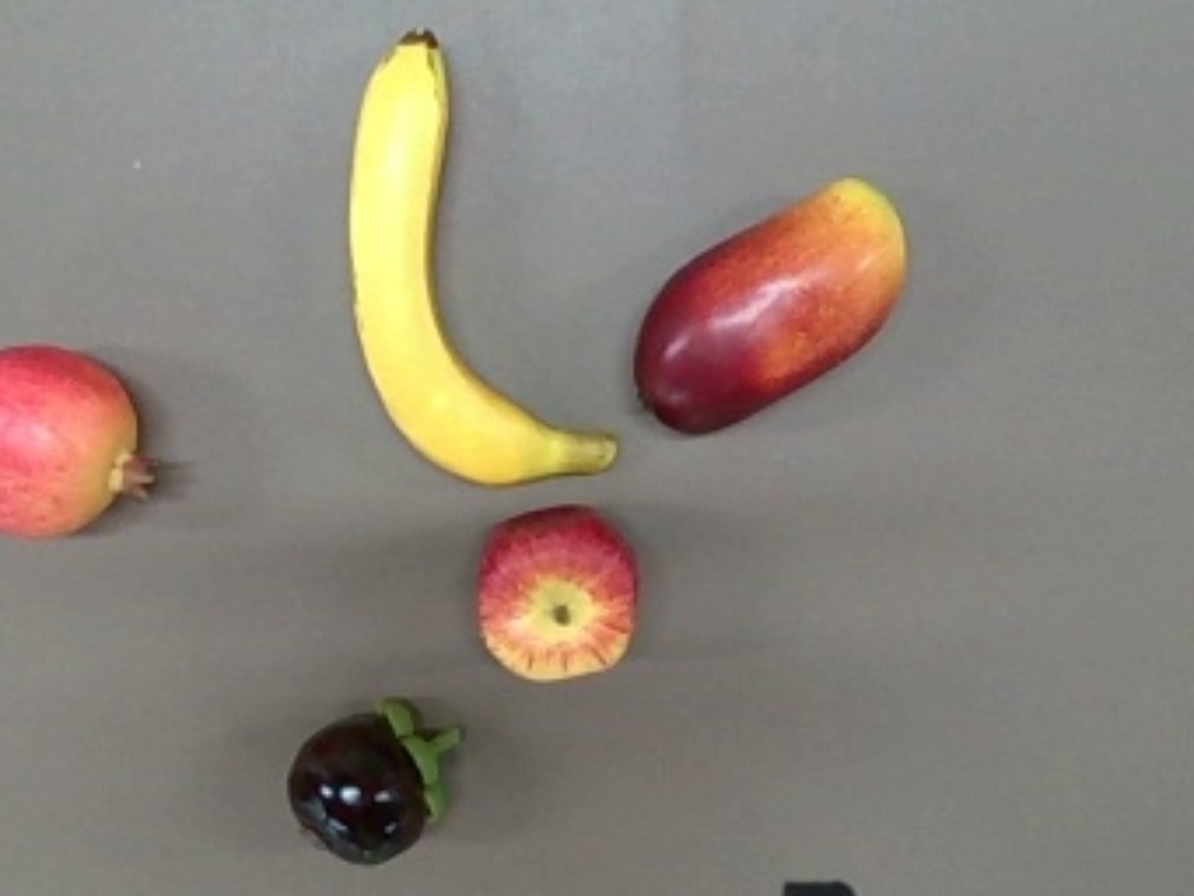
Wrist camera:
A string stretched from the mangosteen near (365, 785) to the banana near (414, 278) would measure 20.4 centimetres.
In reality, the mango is 6.3 centimetres wide.
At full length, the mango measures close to 11.5 centimetres.
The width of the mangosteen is 6.2 centimetres.
